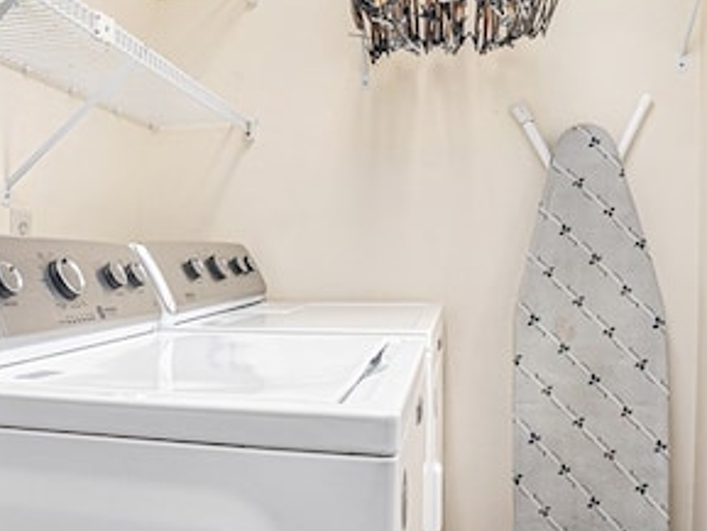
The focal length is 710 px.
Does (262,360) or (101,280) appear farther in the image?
(101,280)

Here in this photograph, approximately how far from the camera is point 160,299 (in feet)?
4.90

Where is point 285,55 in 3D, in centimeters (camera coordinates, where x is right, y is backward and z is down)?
(-24, -239, -71)

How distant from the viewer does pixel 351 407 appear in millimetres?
730

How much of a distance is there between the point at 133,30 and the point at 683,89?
1708 millimetres

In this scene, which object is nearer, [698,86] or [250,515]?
[250,515]

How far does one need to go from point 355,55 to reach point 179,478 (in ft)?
6.16

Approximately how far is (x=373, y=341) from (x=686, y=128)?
56.9 inches

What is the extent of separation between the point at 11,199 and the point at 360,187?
45.2 inches

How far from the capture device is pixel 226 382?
0.88 m

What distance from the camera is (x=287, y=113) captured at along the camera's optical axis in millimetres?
2385

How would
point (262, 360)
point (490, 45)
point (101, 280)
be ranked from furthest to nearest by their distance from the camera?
point (490, 45) > point (101, 280) > point (262, 360)

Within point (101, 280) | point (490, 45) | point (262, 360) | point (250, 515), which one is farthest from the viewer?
point (490, 45)

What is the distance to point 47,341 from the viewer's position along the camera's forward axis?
1047mm

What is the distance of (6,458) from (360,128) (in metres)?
1.78

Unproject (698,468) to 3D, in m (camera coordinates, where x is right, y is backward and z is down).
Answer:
(0.95, -2.19, 0.58)

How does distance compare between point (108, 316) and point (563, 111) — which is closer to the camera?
point (108, 316)

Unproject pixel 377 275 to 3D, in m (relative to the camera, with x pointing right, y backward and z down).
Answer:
(0.06, -2.34, 0.03)

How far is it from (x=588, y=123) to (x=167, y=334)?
1487 millimetres

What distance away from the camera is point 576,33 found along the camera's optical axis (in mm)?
2290

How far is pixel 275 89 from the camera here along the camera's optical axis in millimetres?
2391

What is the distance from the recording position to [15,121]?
5.16 feet

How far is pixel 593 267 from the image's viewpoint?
86.3 inches
